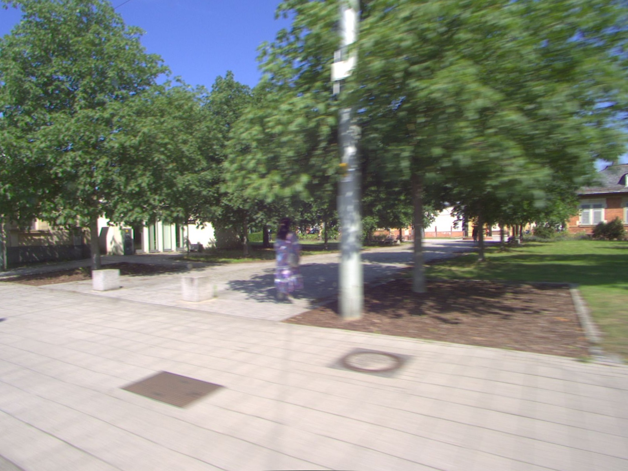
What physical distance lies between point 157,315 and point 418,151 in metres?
5.11

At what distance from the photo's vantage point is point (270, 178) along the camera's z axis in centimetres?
716

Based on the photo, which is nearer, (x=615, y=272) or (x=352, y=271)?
(x=615, y=272)

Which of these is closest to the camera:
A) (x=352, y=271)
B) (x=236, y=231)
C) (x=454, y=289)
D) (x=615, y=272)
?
(x=454, y=289)

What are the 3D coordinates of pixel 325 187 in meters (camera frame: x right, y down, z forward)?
(0.19, -0.79, 6.56)

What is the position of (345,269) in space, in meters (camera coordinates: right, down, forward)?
(1.12, 1.19, 13.95)

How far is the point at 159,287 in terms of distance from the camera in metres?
10.2

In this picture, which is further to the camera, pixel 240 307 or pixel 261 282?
pixel 261 282

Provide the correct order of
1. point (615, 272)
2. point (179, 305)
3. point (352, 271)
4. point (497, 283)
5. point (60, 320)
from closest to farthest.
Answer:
point (60, 320) → point (179, 305) → point (497, 283) → point (615, 272) → point (352, 271)

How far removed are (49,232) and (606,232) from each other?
45.6 metres

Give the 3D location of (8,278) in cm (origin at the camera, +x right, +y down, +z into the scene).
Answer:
(-1066, 143, 1327)

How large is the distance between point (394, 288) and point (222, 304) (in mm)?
3543

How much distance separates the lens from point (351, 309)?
6961mm

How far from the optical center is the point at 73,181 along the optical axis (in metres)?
11.1

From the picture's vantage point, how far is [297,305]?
765 cm

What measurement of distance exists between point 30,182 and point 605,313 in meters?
15.1

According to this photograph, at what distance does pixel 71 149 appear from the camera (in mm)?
11793

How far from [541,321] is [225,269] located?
11.2m

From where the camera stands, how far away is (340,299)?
7927mm

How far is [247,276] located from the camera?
12.1 meters

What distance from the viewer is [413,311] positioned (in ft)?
21.5

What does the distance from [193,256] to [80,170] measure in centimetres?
1000

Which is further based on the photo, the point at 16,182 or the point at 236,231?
the point at 236,231
